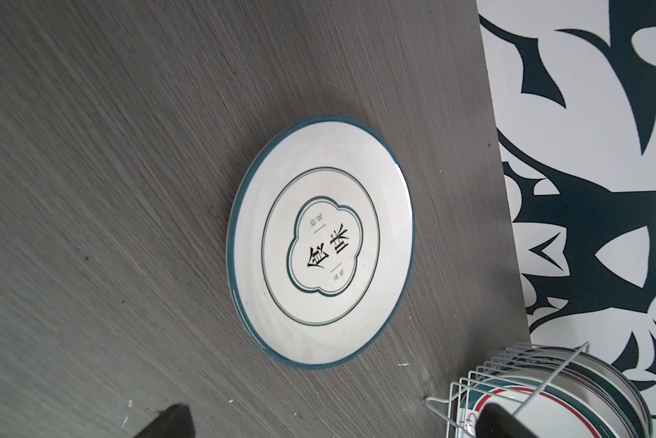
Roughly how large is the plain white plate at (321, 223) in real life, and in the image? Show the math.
Real span ≈ 18.9 cm
Edges: (320, 118), (320, 368)
Apparent span = 368 - 118 = 250 px
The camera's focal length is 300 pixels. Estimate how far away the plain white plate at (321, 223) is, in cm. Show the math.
Depth = focal length * real span / apparent span = 300 * 18.9 / 250 = 22.7 cm
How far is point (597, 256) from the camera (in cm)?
50.3
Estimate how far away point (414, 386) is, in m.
0.392
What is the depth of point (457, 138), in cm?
39.1
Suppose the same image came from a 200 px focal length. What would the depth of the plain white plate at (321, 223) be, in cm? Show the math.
Depth = focal length * real span / apparent span = 200 * 18.9 / 250 = 15.1 cm
